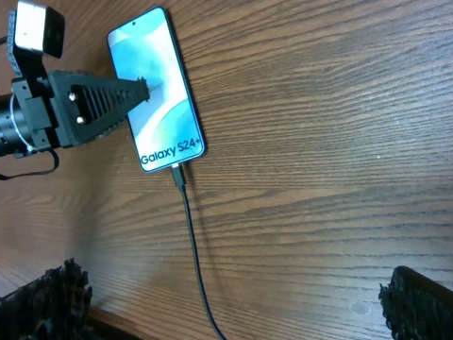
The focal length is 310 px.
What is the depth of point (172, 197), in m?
0.344
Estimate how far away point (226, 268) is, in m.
0.310
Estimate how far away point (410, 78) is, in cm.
19.7
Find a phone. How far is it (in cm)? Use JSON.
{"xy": [142, 42], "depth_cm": 31.6}
